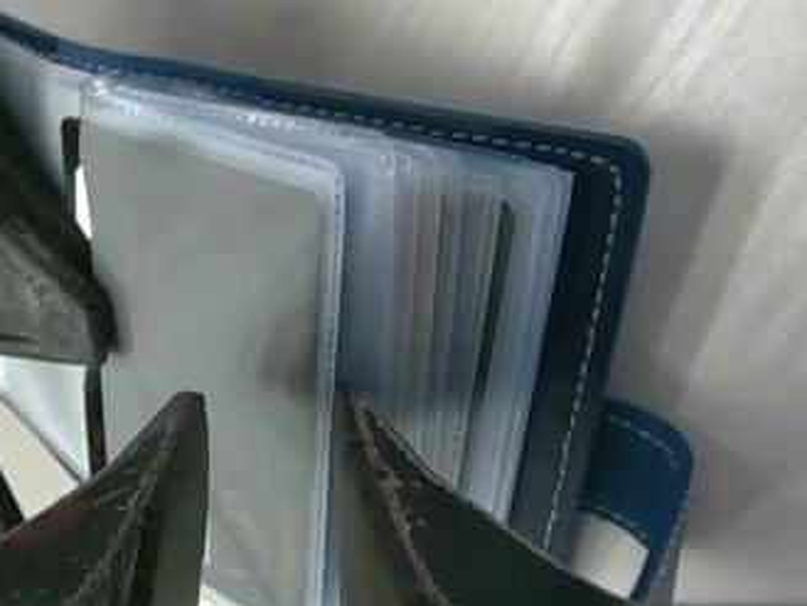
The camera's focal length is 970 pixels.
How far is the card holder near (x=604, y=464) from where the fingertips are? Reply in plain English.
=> Close to 5.2 centimetres.
